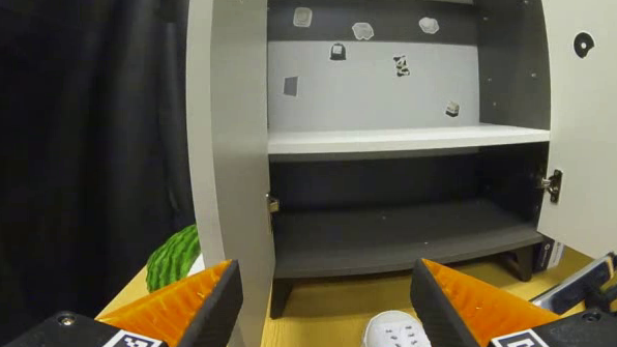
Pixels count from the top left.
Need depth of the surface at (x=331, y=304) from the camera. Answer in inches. Roughly 19.8 in.
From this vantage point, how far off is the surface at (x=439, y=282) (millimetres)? 125 mm.
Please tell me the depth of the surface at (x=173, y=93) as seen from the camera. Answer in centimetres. About 89.6 cm from the camera.
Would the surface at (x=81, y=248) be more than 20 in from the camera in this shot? yes
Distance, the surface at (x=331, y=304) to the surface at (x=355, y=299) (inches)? They're about 1.6 in apart.
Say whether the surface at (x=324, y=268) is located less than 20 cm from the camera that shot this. no
